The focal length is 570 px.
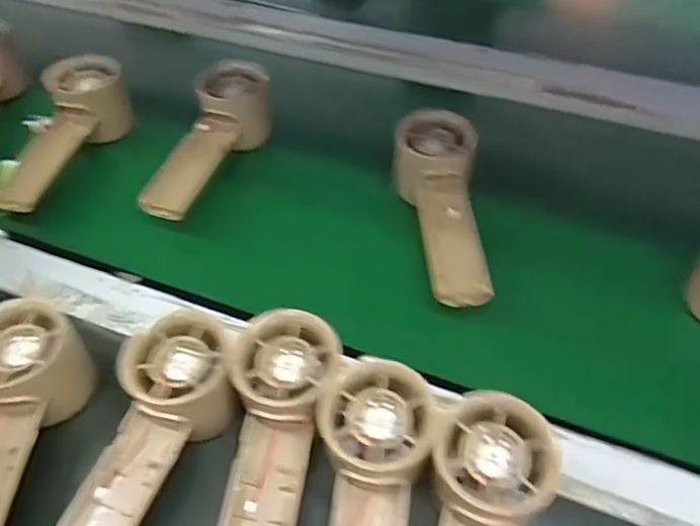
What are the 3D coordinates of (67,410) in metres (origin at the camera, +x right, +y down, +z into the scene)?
(-0.164, 0.085, 0.334)

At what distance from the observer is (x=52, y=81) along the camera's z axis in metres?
0.482

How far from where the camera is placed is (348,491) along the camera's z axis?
280mm

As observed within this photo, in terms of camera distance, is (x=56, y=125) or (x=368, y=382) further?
(x=56, y=125)

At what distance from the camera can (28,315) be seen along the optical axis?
326 mm

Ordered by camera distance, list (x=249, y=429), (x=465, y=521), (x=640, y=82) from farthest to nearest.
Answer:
(x=640, y=82) > (x=249, y=429) > (x=465, y=521)

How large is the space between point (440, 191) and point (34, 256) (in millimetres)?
302

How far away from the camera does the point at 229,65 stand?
0.495 meters

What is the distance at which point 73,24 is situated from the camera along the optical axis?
126.4cm

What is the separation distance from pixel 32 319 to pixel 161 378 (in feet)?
0.288

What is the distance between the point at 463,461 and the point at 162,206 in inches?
10.98

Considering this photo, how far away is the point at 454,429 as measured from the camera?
282 millimetres

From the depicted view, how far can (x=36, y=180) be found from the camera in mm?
441

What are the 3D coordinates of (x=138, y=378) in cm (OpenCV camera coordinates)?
(-11.3, 6.2, 30.7)

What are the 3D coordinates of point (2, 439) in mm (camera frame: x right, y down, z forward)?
(-188, 95, 310)

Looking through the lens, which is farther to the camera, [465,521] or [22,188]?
[22,188]

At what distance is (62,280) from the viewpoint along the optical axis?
413 mm

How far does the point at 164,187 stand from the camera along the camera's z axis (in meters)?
0.427

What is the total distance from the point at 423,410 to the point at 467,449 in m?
0.028

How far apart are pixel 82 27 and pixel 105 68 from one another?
0.931 meters

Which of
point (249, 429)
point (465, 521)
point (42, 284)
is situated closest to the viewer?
point (465, 521)

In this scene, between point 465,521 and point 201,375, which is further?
point 201,375

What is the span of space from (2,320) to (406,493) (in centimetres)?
23.9
